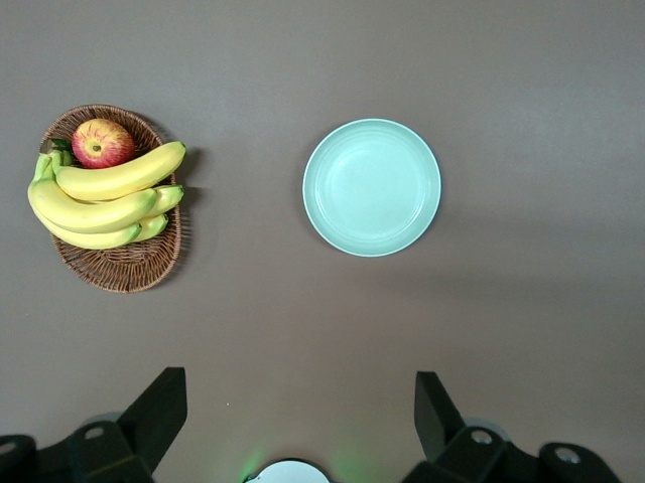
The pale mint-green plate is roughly 0.202 meters across.
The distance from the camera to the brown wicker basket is 0.622 meters.
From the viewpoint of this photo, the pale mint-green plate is 0.587 meters away.
